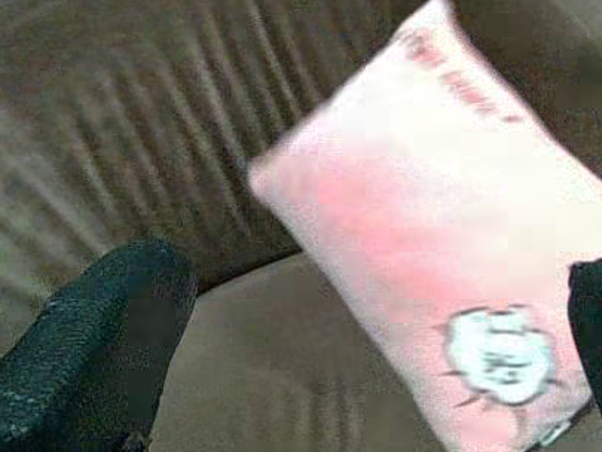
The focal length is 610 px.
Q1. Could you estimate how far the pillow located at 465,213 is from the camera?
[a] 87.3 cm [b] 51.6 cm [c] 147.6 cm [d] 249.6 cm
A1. b

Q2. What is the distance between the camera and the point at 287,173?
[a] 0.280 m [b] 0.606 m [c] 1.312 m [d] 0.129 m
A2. b

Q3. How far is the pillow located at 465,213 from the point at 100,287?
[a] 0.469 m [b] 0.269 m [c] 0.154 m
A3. a

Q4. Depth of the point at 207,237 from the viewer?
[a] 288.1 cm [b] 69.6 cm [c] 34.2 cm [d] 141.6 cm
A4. b

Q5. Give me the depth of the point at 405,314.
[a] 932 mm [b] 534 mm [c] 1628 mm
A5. b

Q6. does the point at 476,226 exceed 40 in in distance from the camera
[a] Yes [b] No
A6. b

